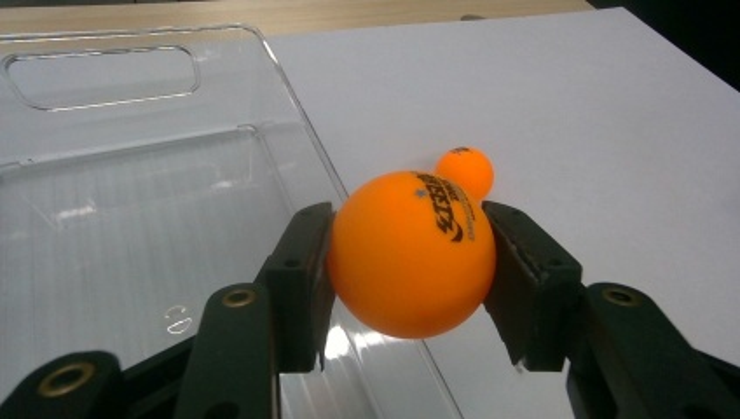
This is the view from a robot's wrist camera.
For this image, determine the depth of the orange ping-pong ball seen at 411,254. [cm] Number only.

6.7

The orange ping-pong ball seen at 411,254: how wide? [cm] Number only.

3.3

